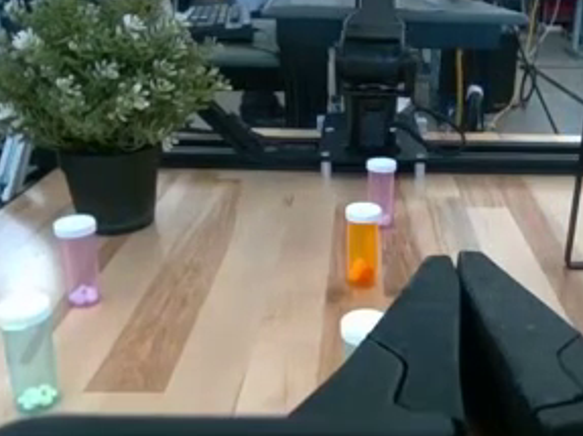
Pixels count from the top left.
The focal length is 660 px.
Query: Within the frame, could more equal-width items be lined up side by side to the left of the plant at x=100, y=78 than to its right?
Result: no
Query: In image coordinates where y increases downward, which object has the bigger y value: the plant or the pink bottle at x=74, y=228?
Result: the pink bottle
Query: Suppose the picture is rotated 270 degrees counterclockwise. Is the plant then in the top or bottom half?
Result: top
